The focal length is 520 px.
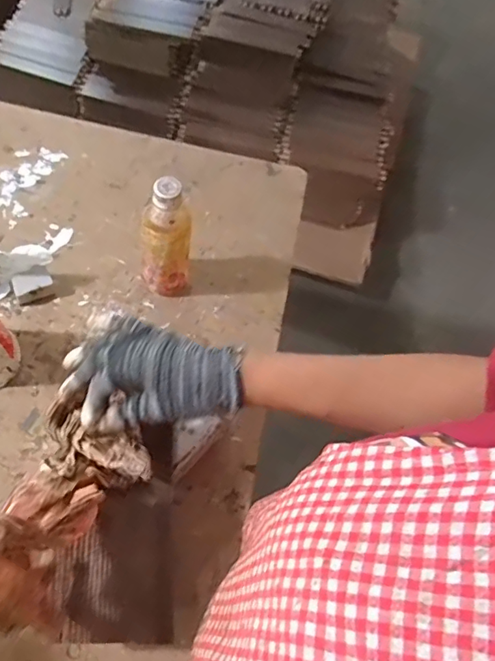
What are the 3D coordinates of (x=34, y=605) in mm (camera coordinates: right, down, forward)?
(-165, 213, 361)

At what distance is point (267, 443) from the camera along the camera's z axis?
616mm

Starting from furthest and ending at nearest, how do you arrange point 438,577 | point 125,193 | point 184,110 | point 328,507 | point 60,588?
point 184,110
point 125,193
point 60,588
point 328,507
point 438,577

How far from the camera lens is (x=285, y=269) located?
0.767m

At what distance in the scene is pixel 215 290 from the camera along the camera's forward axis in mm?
719

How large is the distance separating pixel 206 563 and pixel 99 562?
13.1 cm

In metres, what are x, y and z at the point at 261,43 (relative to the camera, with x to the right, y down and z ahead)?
(0.026, -0.860, 1.700)

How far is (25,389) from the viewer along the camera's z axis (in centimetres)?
60.1

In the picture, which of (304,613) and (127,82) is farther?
(127,82)

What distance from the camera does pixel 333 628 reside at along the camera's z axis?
215 mm

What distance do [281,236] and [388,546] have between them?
2.002ft

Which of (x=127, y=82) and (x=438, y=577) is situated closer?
(x=438, y=577)

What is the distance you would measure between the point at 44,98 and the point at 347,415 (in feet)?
5.596

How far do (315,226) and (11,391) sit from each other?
134.2 centimetres

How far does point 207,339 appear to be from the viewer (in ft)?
2.233

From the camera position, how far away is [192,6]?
176.8 cm

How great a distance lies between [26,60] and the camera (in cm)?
166.0

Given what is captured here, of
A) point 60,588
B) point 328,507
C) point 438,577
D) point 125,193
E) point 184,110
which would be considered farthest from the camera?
point 184,110

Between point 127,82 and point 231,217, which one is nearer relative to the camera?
point 231,217

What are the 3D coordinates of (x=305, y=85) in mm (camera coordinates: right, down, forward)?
(163, -758, 1767)

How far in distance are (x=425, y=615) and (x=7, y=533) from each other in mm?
266

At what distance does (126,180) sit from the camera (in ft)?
2.531

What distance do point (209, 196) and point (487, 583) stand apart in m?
0.683
